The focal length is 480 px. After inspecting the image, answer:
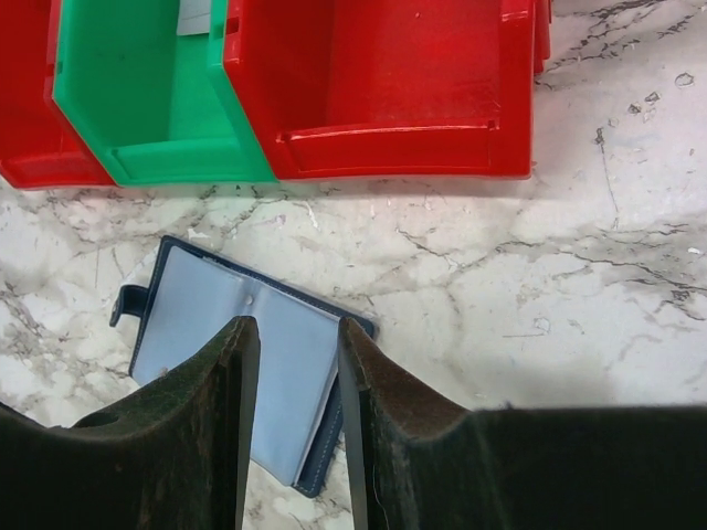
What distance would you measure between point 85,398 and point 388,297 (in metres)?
0.25

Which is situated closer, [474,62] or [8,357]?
[474,62]

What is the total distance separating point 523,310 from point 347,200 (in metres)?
0.10

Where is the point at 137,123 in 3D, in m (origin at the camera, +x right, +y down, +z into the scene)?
(-0.137, -0.090, 0.292)

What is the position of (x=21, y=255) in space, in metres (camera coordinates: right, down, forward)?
(-0.284, -0.008, 0.384)

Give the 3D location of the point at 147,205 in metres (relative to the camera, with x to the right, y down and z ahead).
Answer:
(-0.144, -0.041, 0.323)

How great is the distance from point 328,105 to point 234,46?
0.244 ft

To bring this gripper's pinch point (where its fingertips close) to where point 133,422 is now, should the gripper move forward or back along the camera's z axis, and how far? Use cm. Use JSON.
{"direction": "back", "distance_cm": 8.0}

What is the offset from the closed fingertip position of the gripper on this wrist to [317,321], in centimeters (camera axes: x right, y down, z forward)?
(-0.2, 1.0, 10.5)

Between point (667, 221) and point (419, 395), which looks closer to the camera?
point (419, 395)

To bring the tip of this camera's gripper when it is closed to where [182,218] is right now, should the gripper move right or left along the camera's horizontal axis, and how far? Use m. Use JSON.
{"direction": "left", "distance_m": 0.095}

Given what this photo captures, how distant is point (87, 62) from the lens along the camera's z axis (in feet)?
0.84

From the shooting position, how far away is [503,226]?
0.23 m

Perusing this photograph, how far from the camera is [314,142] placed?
0.716ft

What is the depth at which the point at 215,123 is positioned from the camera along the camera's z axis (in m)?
0.30

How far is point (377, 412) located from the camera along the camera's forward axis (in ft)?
0.25

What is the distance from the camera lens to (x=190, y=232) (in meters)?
0.31

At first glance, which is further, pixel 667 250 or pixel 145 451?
pixel 667 250

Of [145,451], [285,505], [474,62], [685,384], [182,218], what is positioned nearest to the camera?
[145,451]

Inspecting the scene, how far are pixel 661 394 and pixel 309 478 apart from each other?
0.552 ft

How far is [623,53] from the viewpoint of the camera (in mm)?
211

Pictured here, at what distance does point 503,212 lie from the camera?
22.8cm

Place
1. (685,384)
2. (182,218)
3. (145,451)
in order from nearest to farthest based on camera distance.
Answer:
1. (145,451)
2. (685,384)
3. (182,218)

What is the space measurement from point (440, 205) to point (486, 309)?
2.15 inches

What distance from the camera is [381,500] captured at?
0.195ft

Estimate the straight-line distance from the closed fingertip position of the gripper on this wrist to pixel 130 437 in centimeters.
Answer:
9.4

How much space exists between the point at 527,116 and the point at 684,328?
106 mm
